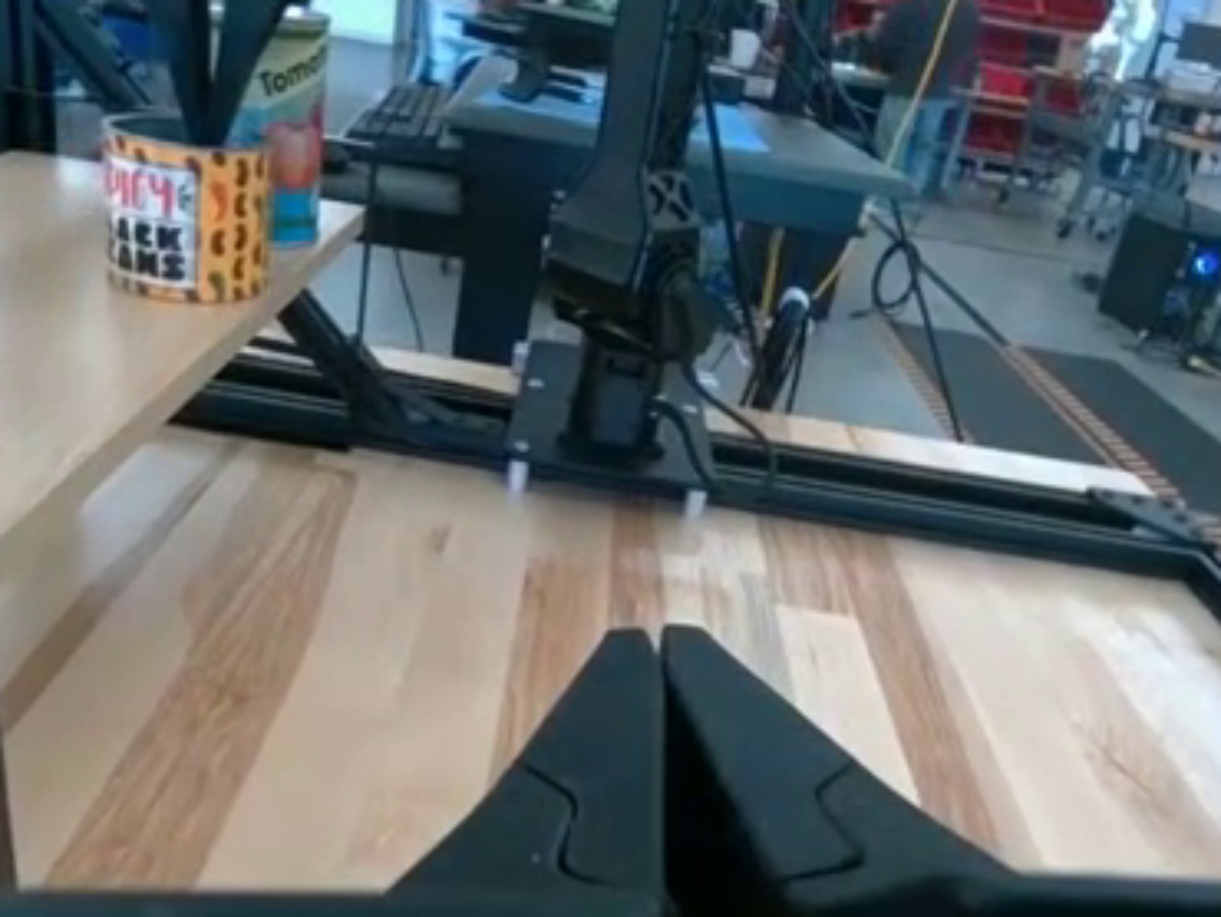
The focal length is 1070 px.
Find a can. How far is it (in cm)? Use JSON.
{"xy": [189, 206], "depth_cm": 38.9}
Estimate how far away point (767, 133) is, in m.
1.183
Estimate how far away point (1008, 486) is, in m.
0.714
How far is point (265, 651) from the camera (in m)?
0.464
